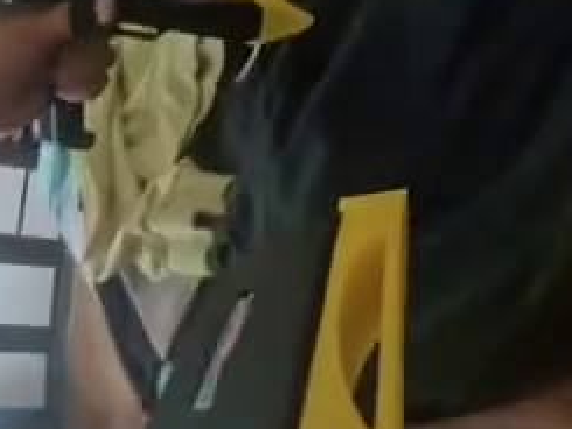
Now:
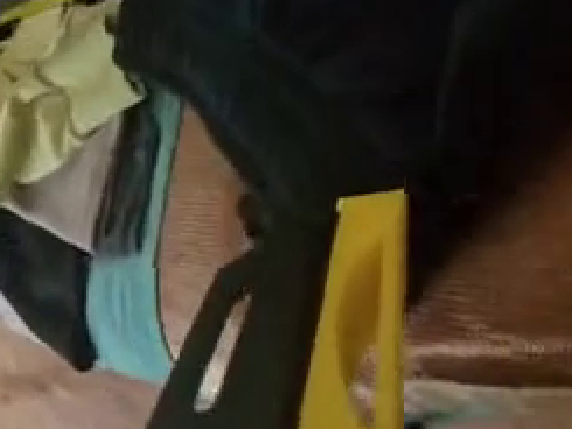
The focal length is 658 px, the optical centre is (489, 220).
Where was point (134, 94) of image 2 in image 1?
[207, 272]
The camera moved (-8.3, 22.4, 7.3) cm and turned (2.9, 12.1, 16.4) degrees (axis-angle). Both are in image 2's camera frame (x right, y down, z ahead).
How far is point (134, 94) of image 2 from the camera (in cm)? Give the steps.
In image 1: (207, 272)
Lens distortion: too large to triangulate
Depth: about 37.6 cm
